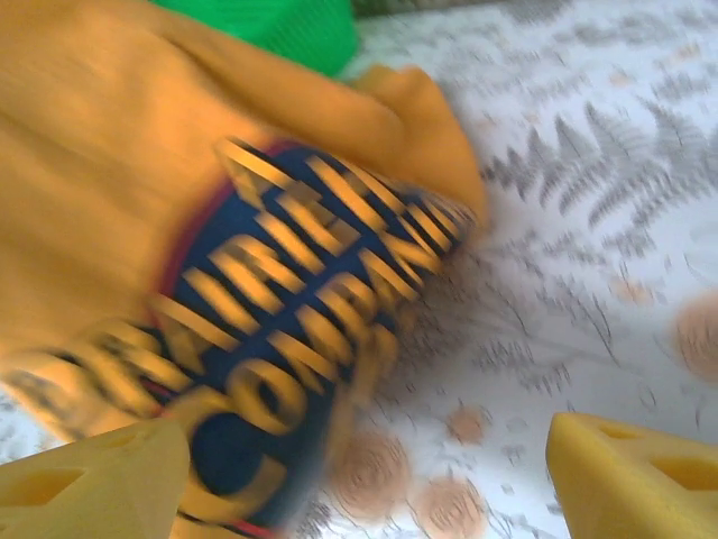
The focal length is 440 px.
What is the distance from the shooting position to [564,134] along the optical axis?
0.920 ft

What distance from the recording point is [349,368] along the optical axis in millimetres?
155

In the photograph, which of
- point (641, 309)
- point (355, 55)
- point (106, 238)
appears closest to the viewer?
point (106, 238)

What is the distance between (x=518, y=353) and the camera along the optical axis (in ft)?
0.710

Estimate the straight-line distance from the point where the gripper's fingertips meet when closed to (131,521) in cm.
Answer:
4.5

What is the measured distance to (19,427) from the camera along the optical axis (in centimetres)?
33.5

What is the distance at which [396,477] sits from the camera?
0.679 ft

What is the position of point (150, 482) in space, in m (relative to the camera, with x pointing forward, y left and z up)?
(0.079, 0.039, -0.039)

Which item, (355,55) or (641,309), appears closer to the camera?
(641,309)

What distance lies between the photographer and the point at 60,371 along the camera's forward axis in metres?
0.116

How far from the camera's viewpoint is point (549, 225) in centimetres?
24.9

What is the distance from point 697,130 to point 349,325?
236 millimetres

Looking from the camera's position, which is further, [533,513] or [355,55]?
[355,55]

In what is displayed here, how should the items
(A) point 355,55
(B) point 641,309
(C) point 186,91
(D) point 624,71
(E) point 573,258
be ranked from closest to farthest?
(C) point 186,91 < (B) point 641,309 < (E) point 573,258 < (D) point 624,71 < (A) point 355,55

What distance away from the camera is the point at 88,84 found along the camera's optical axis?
0.151 m

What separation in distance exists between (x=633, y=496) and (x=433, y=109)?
0.276 meters

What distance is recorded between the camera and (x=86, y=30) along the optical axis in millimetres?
157

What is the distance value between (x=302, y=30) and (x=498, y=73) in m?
0.164

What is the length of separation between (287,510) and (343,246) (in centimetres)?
9.2

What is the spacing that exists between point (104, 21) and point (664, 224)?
0.875ft

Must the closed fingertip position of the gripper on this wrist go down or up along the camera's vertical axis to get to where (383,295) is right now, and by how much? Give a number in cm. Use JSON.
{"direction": "up", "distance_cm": 2.6}

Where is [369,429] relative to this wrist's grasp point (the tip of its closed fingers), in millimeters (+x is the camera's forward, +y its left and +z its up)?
(132, -3, -47)

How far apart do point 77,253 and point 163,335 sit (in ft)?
0.116

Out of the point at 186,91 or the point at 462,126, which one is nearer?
the point at 186,91

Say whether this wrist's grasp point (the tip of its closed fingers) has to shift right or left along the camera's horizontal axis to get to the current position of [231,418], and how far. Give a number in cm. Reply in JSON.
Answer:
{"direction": "left", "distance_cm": 4.0}

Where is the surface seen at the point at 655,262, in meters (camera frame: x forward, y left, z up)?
(0.214, -0.145, 0.003)

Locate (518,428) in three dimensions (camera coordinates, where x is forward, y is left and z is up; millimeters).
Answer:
(198, -71, -72)
